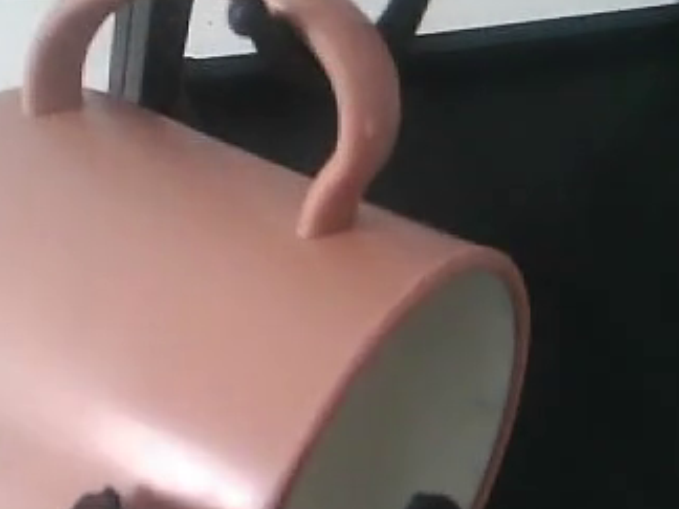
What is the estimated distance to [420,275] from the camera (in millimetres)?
122

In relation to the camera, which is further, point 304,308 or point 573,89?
point 573,89

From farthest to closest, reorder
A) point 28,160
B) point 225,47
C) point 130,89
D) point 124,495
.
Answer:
1. point 225,47
2. point 130,89
3. point 28,160
4. point 124,495

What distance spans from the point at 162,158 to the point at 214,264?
0.080 feet

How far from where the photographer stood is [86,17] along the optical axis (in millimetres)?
140

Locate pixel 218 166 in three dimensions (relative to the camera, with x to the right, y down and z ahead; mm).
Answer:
(-17, -12, 141)

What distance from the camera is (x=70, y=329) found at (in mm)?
122

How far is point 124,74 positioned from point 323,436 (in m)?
0.159

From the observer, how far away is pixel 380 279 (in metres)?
0.121

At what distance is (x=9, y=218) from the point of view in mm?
133

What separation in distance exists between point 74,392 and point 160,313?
1.4 centimetres

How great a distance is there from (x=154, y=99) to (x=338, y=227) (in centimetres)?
13.2

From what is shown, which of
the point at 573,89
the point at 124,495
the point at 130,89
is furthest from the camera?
the point at 573,89

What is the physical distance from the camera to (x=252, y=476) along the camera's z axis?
107 millimetres

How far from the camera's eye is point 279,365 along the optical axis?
11.3cm

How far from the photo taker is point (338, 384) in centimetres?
11.1

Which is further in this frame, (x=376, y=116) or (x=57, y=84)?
(x=57, y=84)

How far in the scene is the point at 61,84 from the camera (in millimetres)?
147

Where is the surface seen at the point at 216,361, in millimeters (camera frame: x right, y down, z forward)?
(-14, 12, 115)

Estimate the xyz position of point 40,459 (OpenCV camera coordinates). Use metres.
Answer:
(-0.035, 0.024, 0.118)

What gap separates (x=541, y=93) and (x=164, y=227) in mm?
243

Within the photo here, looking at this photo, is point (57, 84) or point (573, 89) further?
point (573, 89)

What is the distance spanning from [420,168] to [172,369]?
0.204m
